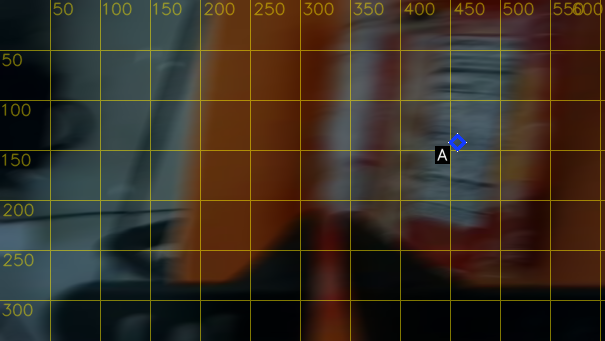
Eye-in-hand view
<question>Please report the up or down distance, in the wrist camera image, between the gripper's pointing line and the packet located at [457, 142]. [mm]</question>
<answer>11 millimeters up.</answer>
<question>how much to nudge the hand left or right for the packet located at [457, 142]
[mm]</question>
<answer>79 millimeters right.</answer>
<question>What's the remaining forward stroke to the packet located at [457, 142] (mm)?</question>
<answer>Around 77 millimeters.</answer>
